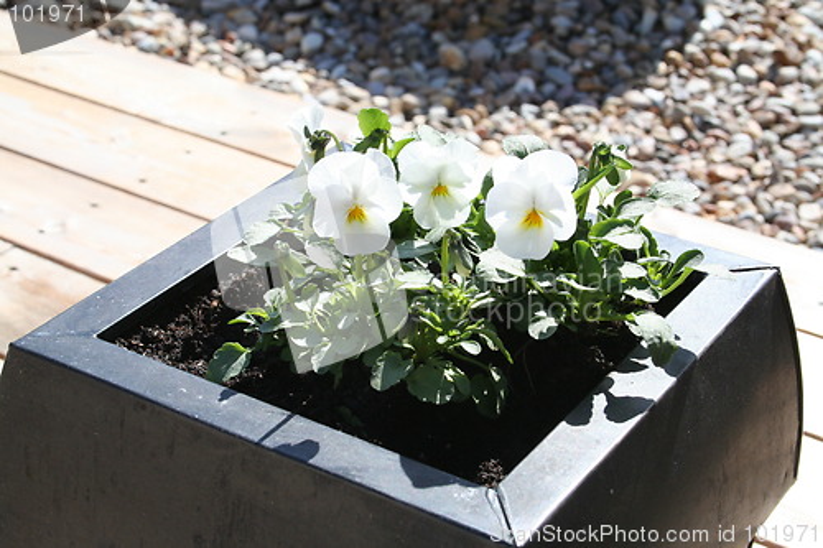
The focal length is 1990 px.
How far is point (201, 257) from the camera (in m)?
1.243
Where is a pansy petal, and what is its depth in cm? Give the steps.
Location: (524, 241)
Opposite edges: (497, 237), (553, 242)
Apparent size = √((553 − 497)² + (242 − 237)²) = 56 px
Physical size ≈ 3.0 cm
Depth = focal length × physical size ÷ apparent size = 1990 × 3.0 ÷ 56 = 106.6 cm
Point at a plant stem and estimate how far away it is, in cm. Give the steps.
Location: (445, 259)
Opposite edges: (443, 283), (446, 232)
Apparent size = √((446 − 443)² + (283 − 232)²) = 51 px
Physical size ≈ 2.9 cm
Depth = focal length × physical size ÷ apparent size = 1990 × 2.9 ÷ 51 = 113.2 cm
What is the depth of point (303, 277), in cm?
115.3
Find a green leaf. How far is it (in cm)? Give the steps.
Location: (654, 336)
Opposite edges: (637, 313), (670, 357)
Apparent size = √((670 − 637)² + (357 − 313)²) = 55 px
Physical size ≈ 3.1 cm
Depth = focal length × physical size ÷ apparent size = 1990 × 3.1 ÷ 55 = 112.2 cm
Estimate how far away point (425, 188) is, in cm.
110.1
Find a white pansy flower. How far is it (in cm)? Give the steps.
Location: (532, 203)
Opposite edges: (516, 257), (548, 150)
Apparent size = √((548 − 516)² + (257 − 150)²) = 112 px
Physical size ≈ 6.1 cm
Depth = focal length × physical size ÷ apparent size = 1990 × 6.1 ÷ 112 = 108.4 cm
